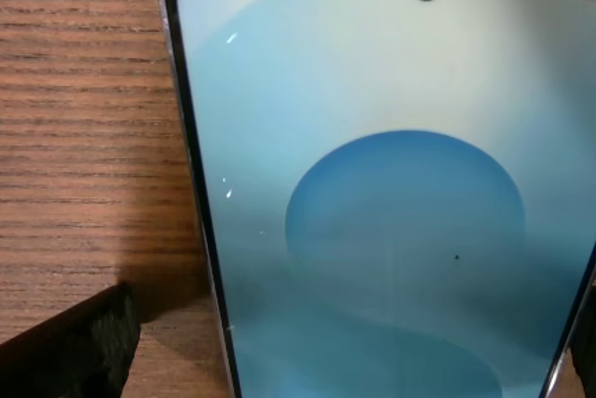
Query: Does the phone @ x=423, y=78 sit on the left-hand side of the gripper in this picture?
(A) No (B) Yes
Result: (A) No
